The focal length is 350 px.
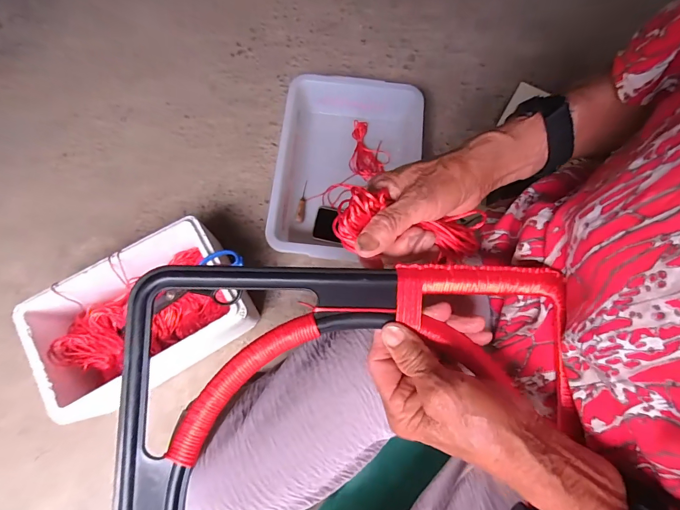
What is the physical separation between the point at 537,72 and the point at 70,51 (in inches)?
49.68

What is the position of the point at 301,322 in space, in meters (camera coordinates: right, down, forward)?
(-0.027, 0.048, 0.254)

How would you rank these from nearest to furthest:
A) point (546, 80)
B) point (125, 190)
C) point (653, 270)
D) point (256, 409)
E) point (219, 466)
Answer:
point (653, 270), point (219, 466), point (256, 409), point (125, 190), point (546, 80)

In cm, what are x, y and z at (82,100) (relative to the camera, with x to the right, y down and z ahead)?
(-66.6, -39.8, 91.3)

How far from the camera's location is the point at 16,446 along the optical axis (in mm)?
667

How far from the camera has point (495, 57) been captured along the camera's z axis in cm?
92.6

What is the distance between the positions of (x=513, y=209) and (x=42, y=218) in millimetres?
968

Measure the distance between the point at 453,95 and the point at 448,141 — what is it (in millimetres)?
136

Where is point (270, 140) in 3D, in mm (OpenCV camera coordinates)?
(-172, -282, 871)

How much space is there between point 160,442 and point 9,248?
554 mm

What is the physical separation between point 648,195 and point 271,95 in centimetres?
89.6

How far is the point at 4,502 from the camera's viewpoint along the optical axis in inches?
24.88

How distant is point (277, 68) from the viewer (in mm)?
947

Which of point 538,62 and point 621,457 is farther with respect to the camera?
point 538,62

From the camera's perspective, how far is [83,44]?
0.983 meters

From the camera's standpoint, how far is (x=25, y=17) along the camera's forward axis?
3.242 ft

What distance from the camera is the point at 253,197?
826 millimetres

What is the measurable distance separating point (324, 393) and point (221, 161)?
731 millimetres

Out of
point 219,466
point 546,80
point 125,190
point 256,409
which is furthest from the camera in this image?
point 546,80

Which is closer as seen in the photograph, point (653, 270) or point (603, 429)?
point (653, 270)

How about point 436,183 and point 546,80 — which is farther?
point 546,80

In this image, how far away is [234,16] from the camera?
0.988m

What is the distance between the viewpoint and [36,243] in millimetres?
791
